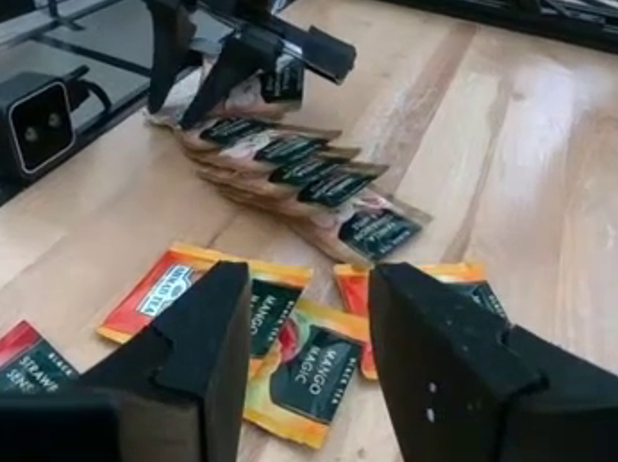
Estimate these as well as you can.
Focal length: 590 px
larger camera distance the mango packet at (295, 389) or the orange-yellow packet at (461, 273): orange-yellow packet
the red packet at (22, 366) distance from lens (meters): 0.231
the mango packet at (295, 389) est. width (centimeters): 3.3
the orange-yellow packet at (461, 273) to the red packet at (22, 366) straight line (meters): 0.206
